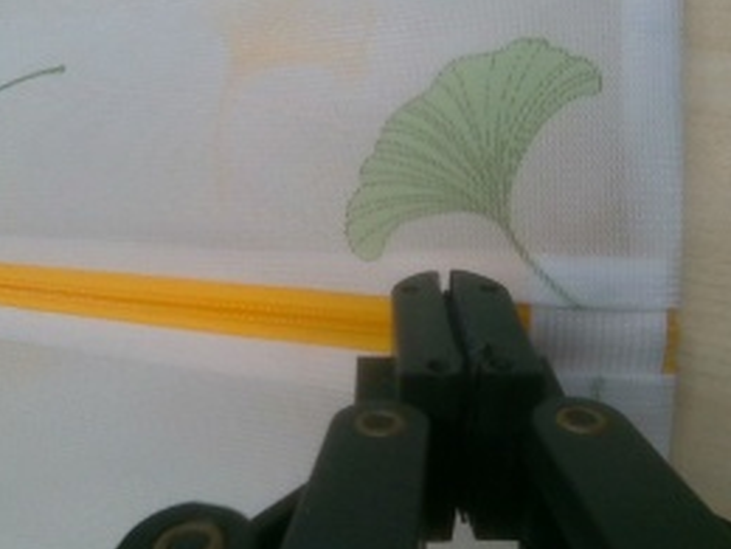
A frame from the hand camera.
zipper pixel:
column 74, row 294
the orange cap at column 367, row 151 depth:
Not in this picture.
